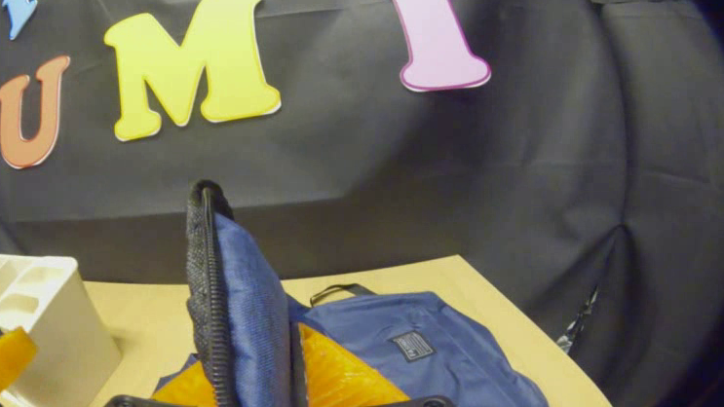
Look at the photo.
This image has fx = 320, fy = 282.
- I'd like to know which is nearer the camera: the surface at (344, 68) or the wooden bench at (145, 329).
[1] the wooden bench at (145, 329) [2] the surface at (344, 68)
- 1
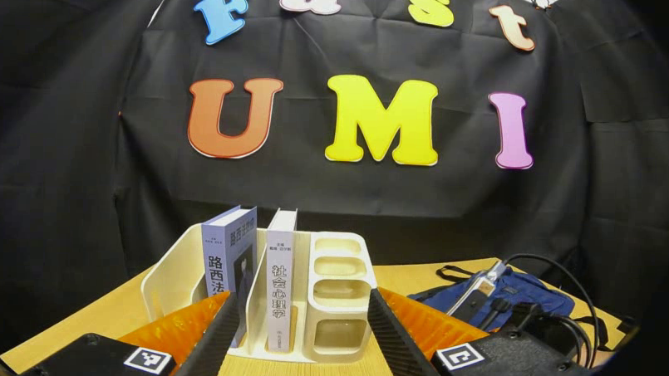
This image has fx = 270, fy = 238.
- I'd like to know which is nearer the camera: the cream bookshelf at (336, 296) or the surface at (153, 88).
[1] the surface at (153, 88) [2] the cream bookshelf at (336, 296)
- 2
